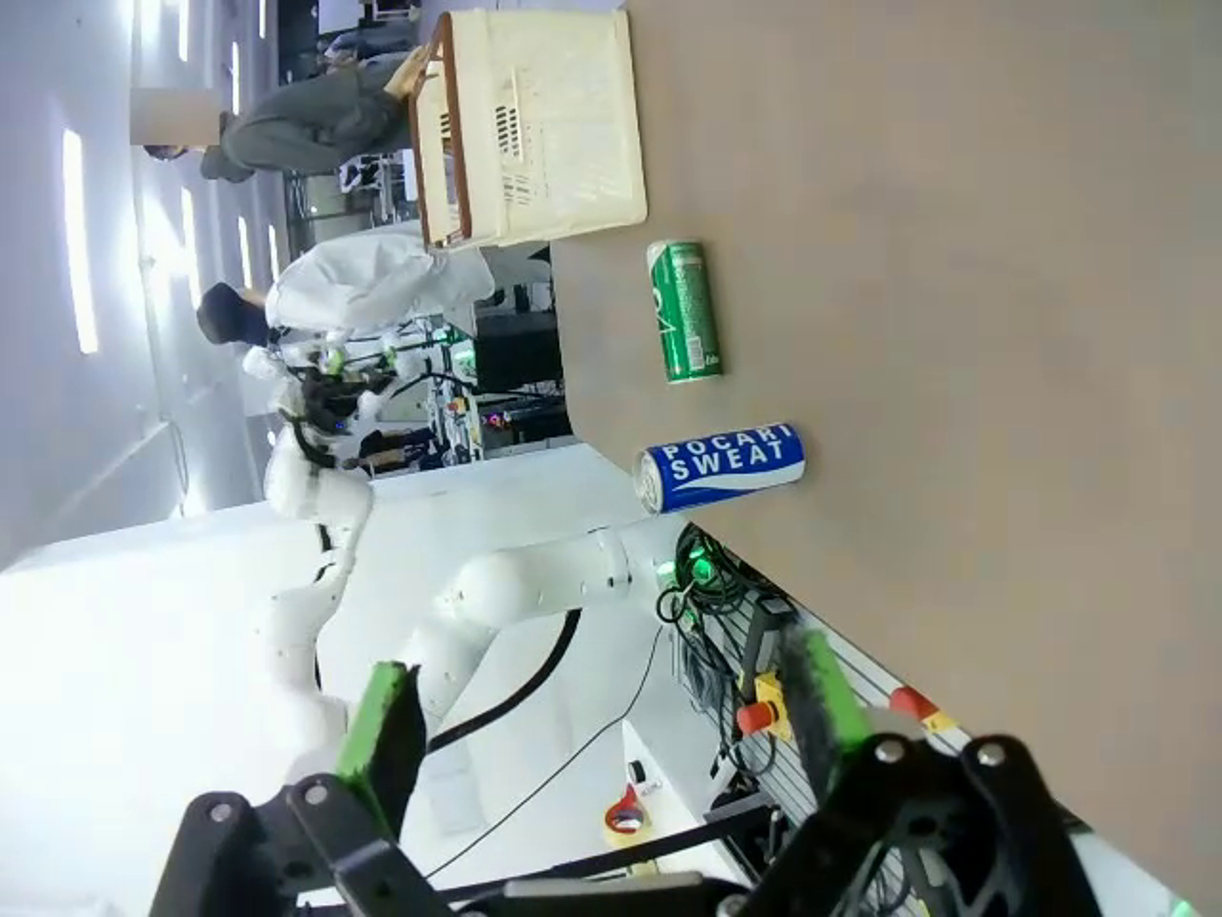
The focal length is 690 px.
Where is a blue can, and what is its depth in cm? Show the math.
Position in the image: (724, 465)
Endpoints: (636, 484), (804, 451)
Size in the image = √((804 - 636)² + (484 - 451)²) = 171 px
Real size ≈ 13.8 cm
Depth = focal length × real size / size in the image = 690 × 13.8 / 171 = 55.7 cm
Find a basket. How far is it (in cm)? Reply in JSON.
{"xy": [545, 125], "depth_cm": 64.5}
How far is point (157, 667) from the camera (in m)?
1.738
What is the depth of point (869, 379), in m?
0.446
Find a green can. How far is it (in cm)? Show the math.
Position in the image: (686, 312)
Endpoints: (673, 241), (695, 379)
Size in the image = √((695 - 673)² + (379 - 241)²) = 140 px
Real size ≈ 12.9 cm
Depth = focal length × real size / size in the image = 690 × 12.9 / 140 = 63.6 cm
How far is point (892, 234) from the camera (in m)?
0.392
